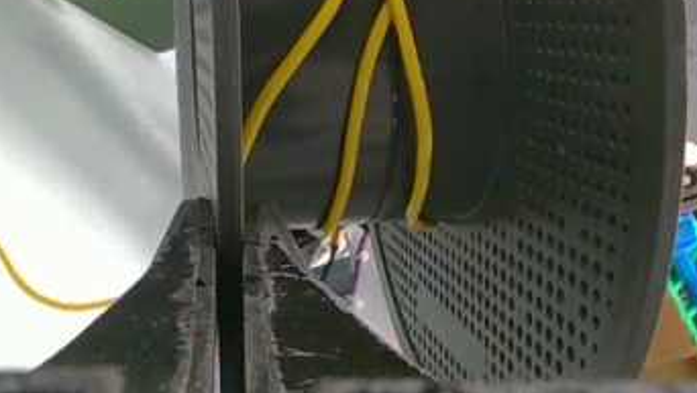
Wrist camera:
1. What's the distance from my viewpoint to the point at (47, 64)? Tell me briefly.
Roughly 20.1 inches from the viewpoint.
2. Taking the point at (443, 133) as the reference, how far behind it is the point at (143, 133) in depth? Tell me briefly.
About 15.4 inches further away.
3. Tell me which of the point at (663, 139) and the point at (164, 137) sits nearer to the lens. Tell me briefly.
The point at (663, 139) is nearer the lens.
